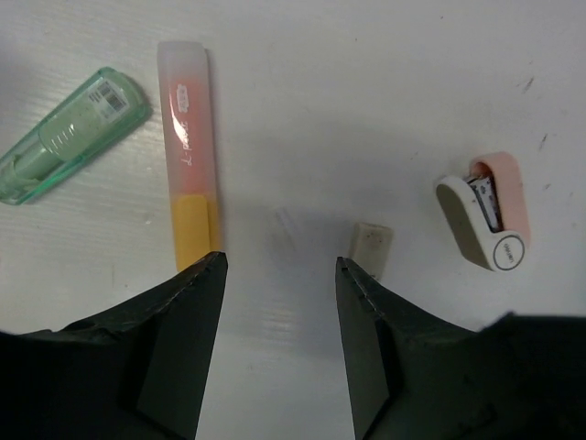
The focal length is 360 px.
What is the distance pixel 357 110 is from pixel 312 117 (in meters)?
0.026

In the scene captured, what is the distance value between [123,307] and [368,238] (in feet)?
0.473

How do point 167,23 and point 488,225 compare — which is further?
point 488,225

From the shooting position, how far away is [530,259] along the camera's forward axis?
237 mm

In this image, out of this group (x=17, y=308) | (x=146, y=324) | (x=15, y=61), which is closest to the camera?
(x=146, y=324)

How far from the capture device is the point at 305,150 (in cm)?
19.9

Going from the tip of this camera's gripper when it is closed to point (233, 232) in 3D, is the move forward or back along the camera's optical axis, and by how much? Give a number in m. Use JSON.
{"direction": "forward", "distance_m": 0.052}

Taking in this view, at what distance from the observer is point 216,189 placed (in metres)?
0.195

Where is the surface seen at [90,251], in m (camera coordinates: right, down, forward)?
(-0.109, 0.015, 0.192)

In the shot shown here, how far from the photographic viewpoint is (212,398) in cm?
22.0

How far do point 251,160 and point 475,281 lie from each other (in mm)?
163

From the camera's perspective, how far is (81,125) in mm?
169

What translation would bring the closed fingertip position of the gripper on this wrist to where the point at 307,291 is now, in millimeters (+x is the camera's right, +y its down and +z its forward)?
(14, 24, 66)

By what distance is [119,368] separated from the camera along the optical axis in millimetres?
63

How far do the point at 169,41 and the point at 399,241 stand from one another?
0.167 m

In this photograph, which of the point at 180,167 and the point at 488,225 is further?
the point at 488,225

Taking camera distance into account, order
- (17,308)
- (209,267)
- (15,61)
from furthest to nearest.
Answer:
(17,308) → (15,61) → (209,267)

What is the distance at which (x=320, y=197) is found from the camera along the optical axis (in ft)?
0.675

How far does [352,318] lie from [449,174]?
146 mm

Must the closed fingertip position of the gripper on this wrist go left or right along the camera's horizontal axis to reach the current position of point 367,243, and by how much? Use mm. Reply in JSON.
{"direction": "right", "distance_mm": 48}

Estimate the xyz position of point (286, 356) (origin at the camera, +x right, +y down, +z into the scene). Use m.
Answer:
(-0.004, 0.082, 0.222)

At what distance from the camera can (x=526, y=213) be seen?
0.203 meters

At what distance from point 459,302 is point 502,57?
0.151 metres

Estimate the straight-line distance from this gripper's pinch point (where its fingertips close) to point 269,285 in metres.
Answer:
0.065

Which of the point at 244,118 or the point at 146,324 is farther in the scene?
the point at 244,118

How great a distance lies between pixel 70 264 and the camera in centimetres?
19.2

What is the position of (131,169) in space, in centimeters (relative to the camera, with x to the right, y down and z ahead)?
(-8.4, -2.8, 18.7)
